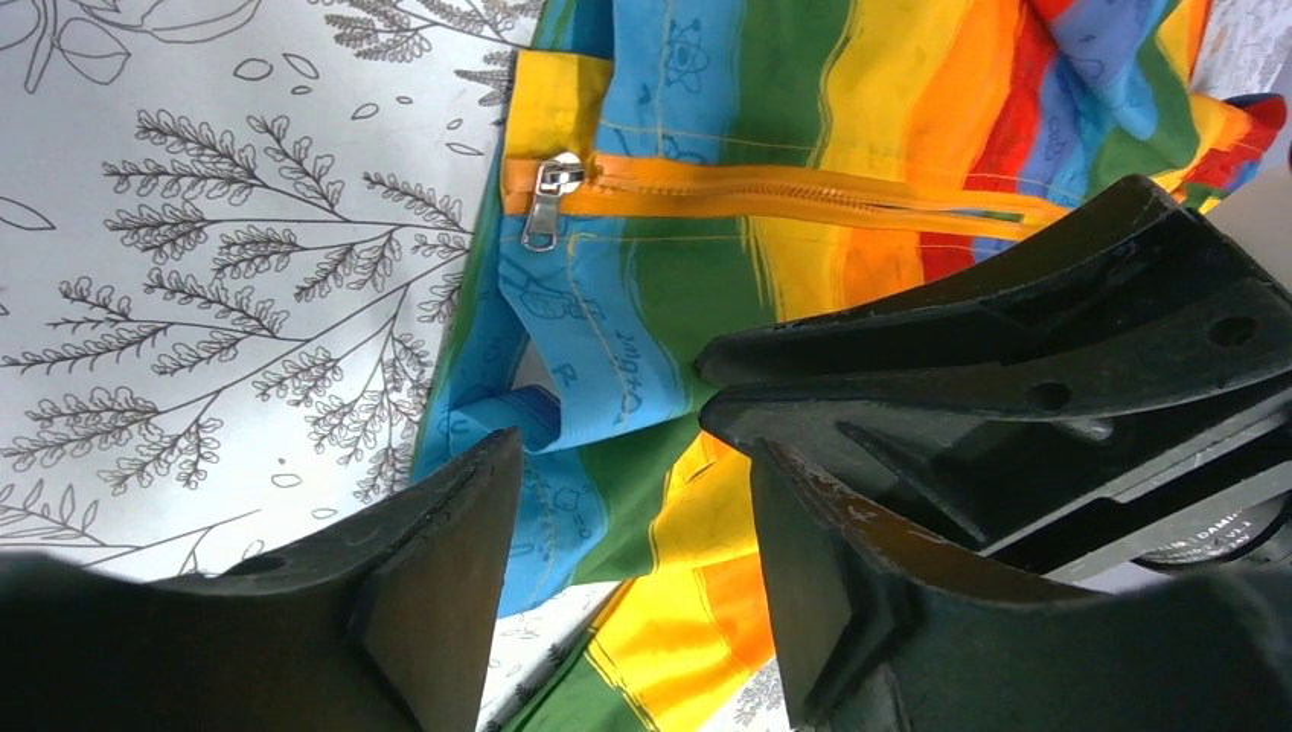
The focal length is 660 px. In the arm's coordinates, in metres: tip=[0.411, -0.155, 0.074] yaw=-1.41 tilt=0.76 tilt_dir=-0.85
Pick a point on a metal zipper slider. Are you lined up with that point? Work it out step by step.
Metal zipper slider: pixel (562, 171)
Spot straight below the gripper: (596, 423)
Gap right in the picture: about 0.015 m (measured in the arm's xy plane; from this camera angle, the point appears left of the landing spot)
Gap up in the picture: about 0.053 m
Picture right, in the arm's axes = (cos(yaw), sin(yaw)) = (cos(-1.41), sin(-1.41)) = (0.160, -0.987)
Picture up, in the arm's axes = (-sin(yaw), cos(yaw)) = (0.987, 0.160)
Move = gap right * picture right + gap up * picture up = 0.015 * (0.160, -0.987) + 0.053 * (0.987, 0.160) = (0.055, -0.006) m
New position = tip + move = (0.411, -0.155) + (0.055, -0.006) = (0.466, -0.161) m
Length of the move = sqrt(0.055^2 + (-0.006)^2) = 0.055 m
Lined up (within 0.02 m)? 0.055 >= 0.02, so no
